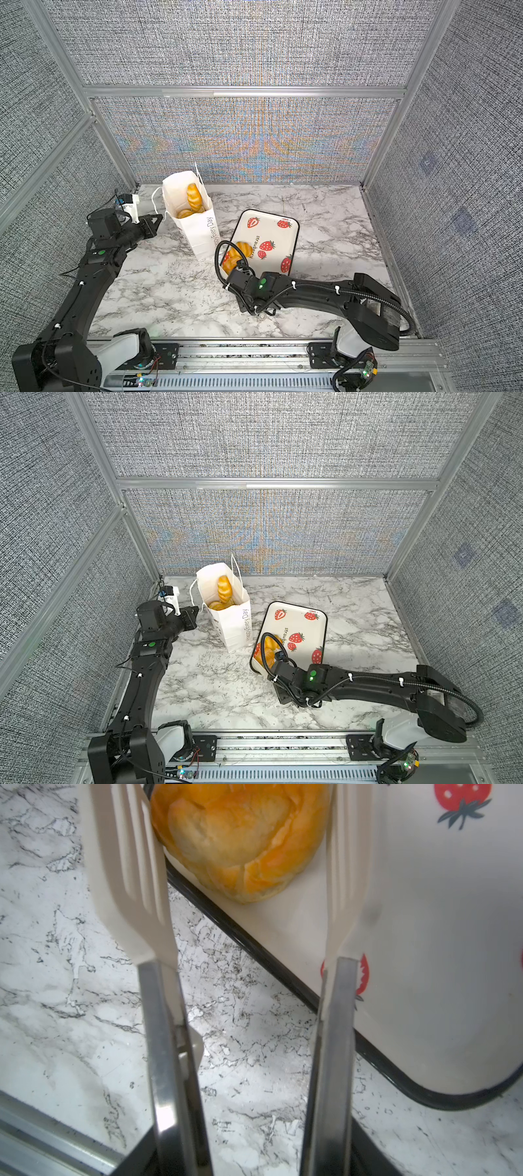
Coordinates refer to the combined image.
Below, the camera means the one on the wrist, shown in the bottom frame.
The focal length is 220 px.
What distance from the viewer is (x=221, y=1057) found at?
0.153 meters

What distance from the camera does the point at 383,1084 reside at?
150 mm

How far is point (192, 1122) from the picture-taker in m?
0.066

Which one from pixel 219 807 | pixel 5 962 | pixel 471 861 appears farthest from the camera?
pixel 5 962

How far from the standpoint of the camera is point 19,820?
144 mm

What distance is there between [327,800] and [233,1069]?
151 millimetres

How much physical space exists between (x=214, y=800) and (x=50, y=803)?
141 millimetres

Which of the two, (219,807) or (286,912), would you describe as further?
(286,912)

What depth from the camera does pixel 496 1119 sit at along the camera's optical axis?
0.487 ft

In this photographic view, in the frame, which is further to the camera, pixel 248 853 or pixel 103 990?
pixel 103 990

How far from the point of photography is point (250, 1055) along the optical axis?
0.498 feet

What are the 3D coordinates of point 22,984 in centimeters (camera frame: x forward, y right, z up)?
(15.5, -17.2, -0.3)

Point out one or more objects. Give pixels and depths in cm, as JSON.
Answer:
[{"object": "tray", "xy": [429, 954], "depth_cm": 13.7}, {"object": "fake bread", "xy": [238, 835], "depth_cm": 8.8}]

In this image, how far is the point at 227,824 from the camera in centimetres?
8.7

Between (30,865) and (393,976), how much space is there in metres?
0.253

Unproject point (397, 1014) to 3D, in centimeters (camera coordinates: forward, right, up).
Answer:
(14.2, 8.6, -2.0)

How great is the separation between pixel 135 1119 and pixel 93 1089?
37mm

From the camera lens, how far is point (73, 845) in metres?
0.144
